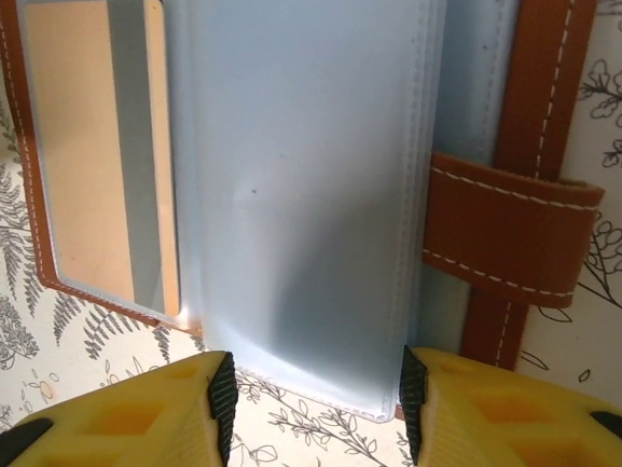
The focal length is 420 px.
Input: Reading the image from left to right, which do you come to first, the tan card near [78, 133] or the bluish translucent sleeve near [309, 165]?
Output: The tan card
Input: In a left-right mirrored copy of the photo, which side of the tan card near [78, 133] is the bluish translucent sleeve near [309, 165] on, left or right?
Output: Left
